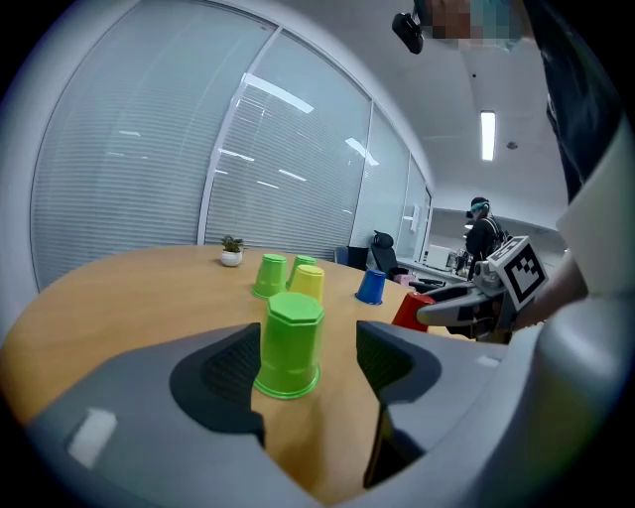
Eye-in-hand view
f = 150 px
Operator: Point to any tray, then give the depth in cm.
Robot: I can't spot any tray.
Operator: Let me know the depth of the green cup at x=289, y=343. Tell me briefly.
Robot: About 9.6 centimetres from the camera.
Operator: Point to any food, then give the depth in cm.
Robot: The camera can't see the food from here.
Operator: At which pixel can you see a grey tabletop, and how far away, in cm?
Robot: The camera can't see the grey tabletop from here.
